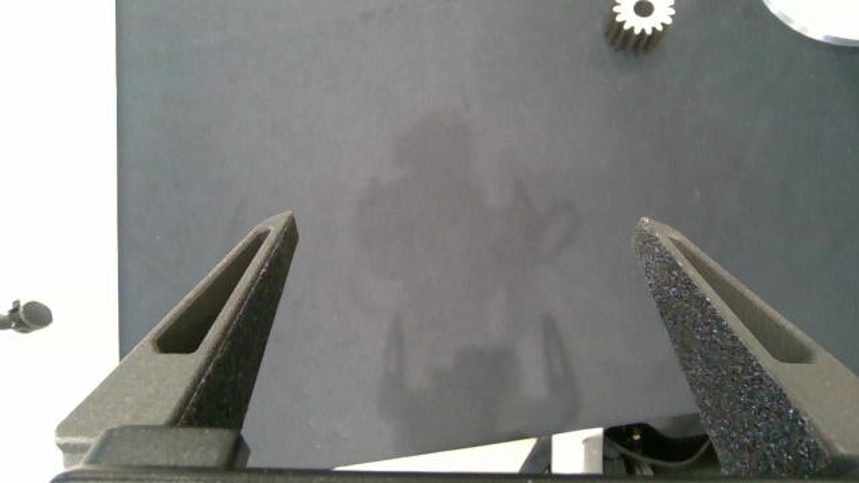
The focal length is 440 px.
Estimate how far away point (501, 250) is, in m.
0.320
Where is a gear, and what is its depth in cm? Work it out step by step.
Position in the image: (639, 20)
Opposite edges: (605, 26), (666, 26)
Size in pixels = 666 - 605 = 61 px
Actual size ≈ 4.2 cm
Distance from the camera = focal length × actual size / size in pixels = 440 × 4.2 / 61 = 30.3 cm
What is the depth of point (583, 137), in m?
0.330
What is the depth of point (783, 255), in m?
0.299
